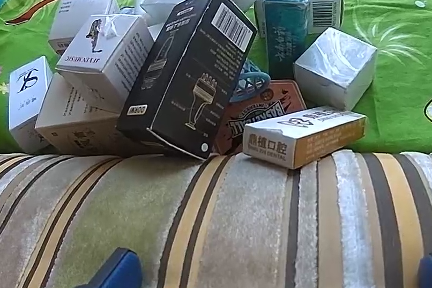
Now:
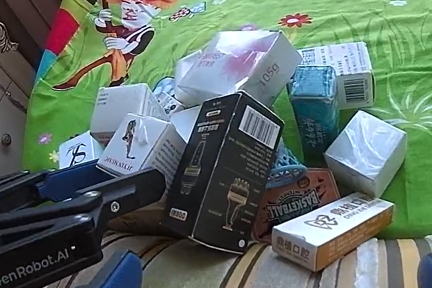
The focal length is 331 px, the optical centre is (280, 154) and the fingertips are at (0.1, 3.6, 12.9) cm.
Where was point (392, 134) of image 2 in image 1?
[363, 49]
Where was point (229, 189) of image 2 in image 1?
[195, 83]
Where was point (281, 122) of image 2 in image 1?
[253, 27]
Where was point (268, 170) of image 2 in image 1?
[237, 74]
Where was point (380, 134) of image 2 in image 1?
[352, 49]
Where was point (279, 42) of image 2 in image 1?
out of view
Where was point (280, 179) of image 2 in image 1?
[242, 93]
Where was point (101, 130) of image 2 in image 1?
[61, 36]
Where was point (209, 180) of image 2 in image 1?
[175, 70]
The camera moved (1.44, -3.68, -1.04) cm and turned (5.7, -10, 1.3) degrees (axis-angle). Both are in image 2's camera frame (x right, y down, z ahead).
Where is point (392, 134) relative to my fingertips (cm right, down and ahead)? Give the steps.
Match in image 1: (363, 49)
Lens distortion: too large to triangulate
Estimated depth ≈ 20.9 cm
Right of the camera ≈ 7.4 cm
Down from the camera ≈ -1.3 cm
Offset = (right, down, depth) - fingertips = (7.4, -1.3, 20.9) - (0.1, 3.6, 12.9) = (7.3, -4.9, 8.0) cm
Would the fingertips close on that exact spot? no
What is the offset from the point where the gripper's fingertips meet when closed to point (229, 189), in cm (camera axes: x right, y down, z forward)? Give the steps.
Match in image 1: (195, 83)
Lens distortion: small
Without the rotation = (195, 83) rotated by (-5.7, 10, -1.3) degrees = (254, 120)
Disparity in y = 120 - 189 = -69 px
Pixels from centre = 120 - 154 = -34 px
Depth = (focal length * move down - pixels from centre * move ahead) / disparity = (331 * (-3.68) - (-34) * (-1.04)) / (-69) = (-1218.08 - 35.36) / (-69) = -1253.44 / (-69) = 18.2 cm
Right of the camera = (x - centre x) * depth / focal length = (229 - 280) * 18.2 / 331 = -2.8 cm
Down from the camera = (y - centre y) * depth / focal length = (189 - 154) * 18.2 / 331 = 1.9 cm
Offset = (right, down, depth) - fingertips = (-2.8, 1.9, 18.2) - (0.1, 3.6, 12.9) = (-2.9, -1.7, 5.3) cm
Would the fingertips close on that exact spot? no
